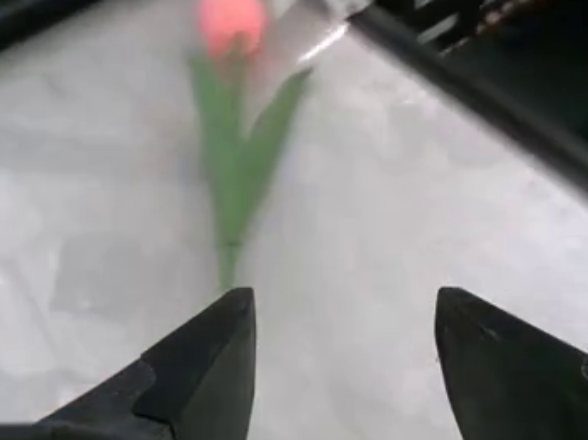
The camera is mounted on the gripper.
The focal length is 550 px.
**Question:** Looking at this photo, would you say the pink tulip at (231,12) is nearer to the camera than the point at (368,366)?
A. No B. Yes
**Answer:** A

